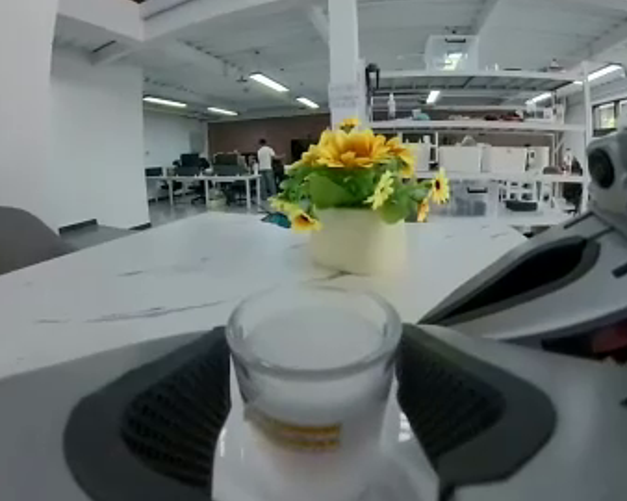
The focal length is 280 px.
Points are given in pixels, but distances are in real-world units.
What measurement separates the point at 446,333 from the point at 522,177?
8.369 feet

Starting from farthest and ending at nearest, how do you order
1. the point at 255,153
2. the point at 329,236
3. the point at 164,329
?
the point at 255,153 > the point at 329,236 > the point at 164,329

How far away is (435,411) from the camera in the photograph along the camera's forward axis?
93mm

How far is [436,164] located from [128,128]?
172.60 inches

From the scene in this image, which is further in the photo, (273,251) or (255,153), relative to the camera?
(255,153)

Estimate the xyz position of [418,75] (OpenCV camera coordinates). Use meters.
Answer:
(0.869, -1.395, 1.897)

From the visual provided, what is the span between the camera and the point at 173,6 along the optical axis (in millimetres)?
2081

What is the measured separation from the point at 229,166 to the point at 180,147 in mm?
1270

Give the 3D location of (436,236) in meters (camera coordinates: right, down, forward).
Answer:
(0.208, -0.019, 0.454)

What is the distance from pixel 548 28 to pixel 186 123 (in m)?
6.21

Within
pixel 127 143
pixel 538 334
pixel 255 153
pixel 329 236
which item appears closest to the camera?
pixel 538 334

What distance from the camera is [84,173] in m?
3.12

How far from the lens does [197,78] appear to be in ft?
13.45

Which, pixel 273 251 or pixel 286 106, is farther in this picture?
pixel 286 106

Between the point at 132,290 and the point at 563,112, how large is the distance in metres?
3.04

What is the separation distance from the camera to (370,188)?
266 millimetres

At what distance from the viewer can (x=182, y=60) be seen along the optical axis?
332.5cm

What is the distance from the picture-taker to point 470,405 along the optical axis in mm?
77

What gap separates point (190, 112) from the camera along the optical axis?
4.74 meters

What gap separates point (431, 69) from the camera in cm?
184.0

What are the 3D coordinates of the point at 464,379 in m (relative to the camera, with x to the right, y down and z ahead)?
(0.045, 0.041, 0.079)

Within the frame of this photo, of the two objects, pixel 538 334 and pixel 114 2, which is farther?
pixel 114 2

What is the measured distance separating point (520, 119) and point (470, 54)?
0.68 m
